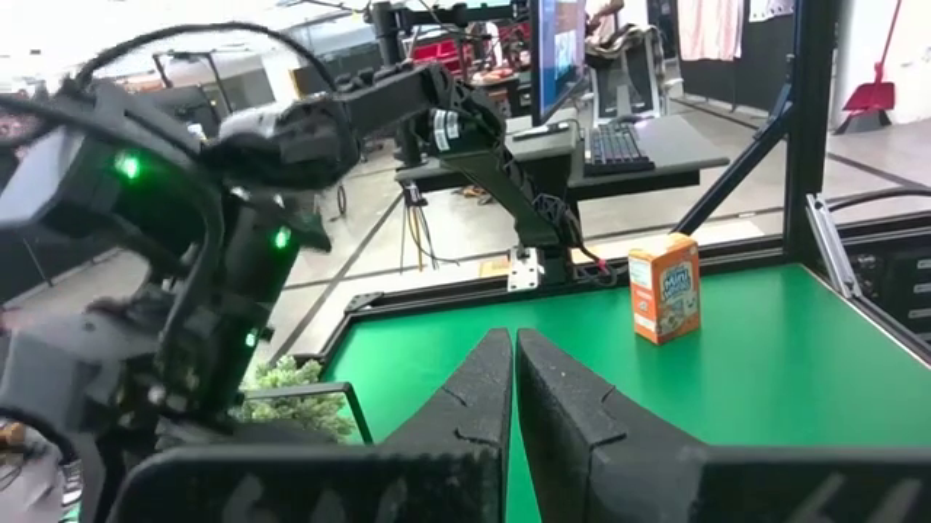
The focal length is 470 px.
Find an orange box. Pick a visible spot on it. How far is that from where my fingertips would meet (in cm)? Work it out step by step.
Where the fingertips would meet: at (513, 348), depth ~ 11.0 cm
Orange box: at (664, 262), depth ~ 56.0 cm
Forward = object depth - fingertip depth = 56.0 - 11.0 = 45.0 cm
Right of the fingertips ~ 22.1 cm
Down from the fingertips ~ -2.4 cm
Distance = sqrt(forward**2 + right**2 + down**2) = sqrt(45.0**2 + 22.1**2 + (-2.4)**2) = 50.2 cm
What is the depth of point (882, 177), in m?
2.91
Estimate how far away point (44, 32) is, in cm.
453.2
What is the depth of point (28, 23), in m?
4.48
